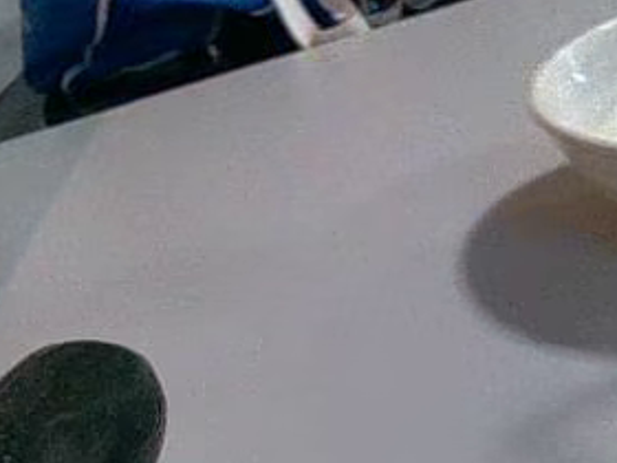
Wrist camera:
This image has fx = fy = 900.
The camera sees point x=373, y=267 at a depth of 0.38 metres.
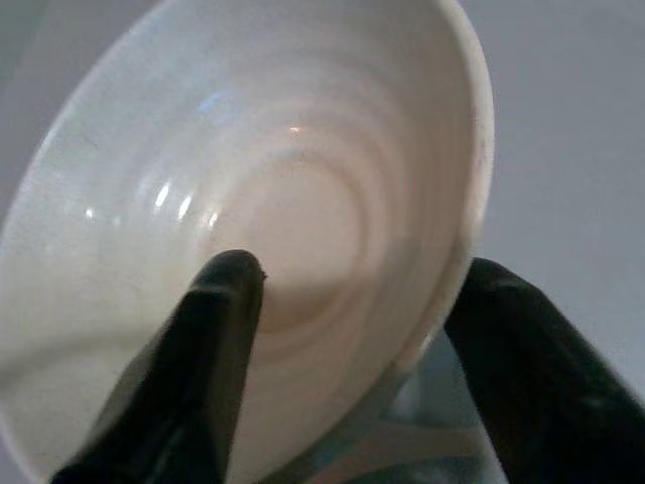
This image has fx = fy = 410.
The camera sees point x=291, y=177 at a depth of 0.15 metres.
